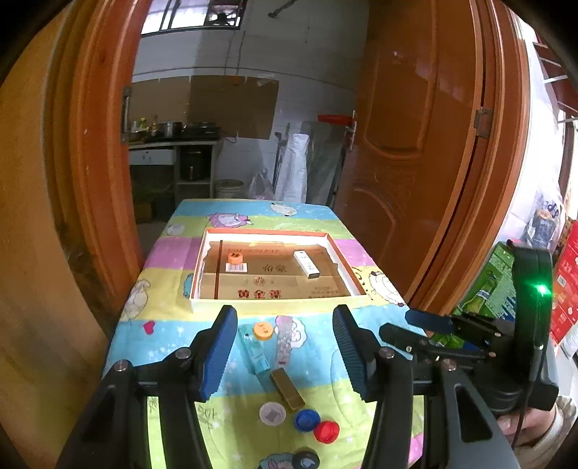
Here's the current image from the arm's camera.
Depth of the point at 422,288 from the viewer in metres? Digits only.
0.693
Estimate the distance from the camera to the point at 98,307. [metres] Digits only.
0.232
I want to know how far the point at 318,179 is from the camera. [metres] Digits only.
1.810
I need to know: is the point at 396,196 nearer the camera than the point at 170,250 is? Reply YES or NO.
NO
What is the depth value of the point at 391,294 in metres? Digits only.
0.436
